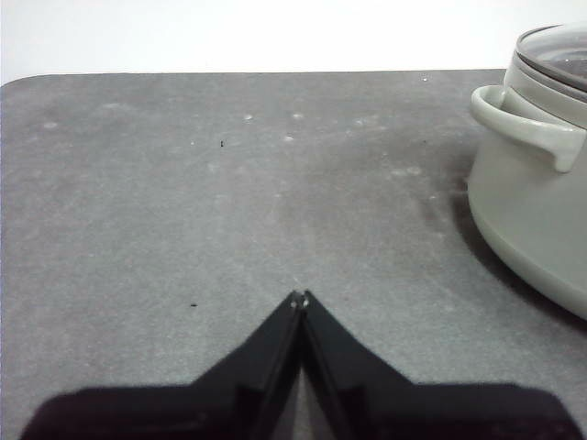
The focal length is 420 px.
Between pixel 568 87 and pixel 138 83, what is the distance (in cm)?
59.1

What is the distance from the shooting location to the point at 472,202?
0.321 m

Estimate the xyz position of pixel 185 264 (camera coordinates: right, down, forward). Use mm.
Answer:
(-83, 32, 303)

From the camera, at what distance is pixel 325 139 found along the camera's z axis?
0.485 m

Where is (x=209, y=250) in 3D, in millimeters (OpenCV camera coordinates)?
(-69, 23, 316)

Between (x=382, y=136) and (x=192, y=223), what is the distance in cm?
26.3

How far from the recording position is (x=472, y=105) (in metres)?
0.243

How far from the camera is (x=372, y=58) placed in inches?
27.87

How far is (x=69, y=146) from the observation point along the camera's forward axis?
459 mm

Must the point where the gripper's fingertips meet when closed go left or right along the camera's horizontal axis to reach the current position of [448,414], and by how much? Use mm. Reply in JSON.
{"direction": "right", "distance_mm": 18}

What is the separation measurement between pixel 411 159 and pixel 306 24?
35.0 cm

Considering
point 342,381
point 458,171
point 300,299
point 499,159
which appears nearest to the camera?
point 342,381

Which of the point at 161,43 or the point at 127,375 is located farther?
the point at 161,43

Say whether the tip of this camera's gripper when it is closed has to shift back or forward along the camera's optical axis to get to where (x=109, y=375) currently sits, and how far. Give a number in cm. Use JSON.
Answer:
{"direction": "forward", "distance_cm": 9.6}

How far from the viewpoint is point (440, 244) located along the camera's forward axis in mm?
329

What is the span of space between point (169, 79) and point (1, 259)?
0.438m

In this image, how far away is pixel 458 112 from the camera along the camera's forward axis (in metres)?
0.564

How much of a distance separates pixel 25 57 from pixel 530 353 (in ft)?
2.555

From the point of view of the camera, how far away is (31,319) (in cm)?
25.9

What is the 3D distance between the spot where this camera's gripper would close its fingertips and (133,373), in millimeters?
145

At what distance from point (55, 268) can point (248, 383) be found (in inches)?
10.80

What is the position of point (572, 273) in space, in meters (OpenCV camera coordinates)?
(0.153, 0.030, 0.236)

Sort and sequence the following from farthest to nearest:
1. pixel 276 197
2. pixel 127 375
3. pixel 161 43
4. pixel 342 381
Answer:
pixel 161 43, pixel 276 197, pixel 127 375, pixel 342 381

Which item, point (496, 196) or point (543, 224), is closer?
point (543, 224)

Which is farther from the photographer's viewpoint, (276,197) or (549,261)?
(276,197)

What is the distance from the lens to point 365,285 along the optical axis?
289 mm

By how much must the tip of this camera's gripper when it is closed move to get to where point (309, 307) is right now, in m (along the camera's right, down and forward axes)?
(0.003, -0.003, -0.017)
